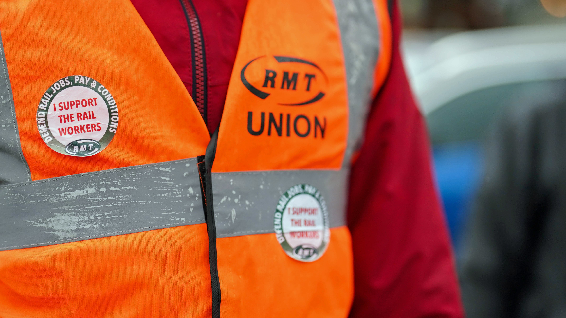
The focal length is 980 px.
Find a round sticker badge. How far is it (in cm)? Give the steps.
Position in the image: (77, 116)
Opposite edges: (40, 100), (115, 132)
Apparent span = sqrt((115 - 40)^2 + (132 - 100)^2) = 82 px
Physical span: about 6.3 cm
Depth = focal length * physical span / apparent span = 980 * 6.3 / 82 = 75.3 cm
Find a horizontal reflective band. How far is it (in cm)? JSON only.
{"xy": [76, 207], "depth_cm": 75.6}
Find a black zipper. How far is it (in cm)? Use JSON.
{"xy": [191, 23], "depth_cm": 79.1}
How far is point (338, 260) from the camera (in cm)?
84.4
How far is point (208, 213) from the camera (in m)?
0.774
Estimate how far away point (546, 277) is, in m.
1.086
